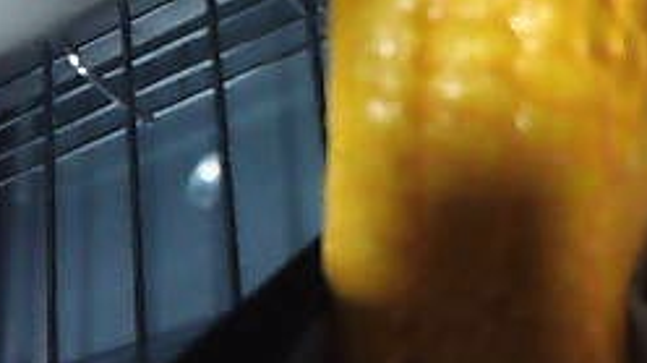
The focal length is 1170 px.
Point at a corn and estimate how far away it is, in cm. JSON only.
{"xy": [507, 19], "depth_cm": 10.1}
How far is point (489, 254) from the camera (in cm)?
10.4
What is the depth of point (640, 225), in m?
0.11
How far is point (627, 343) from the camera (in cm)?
11.4
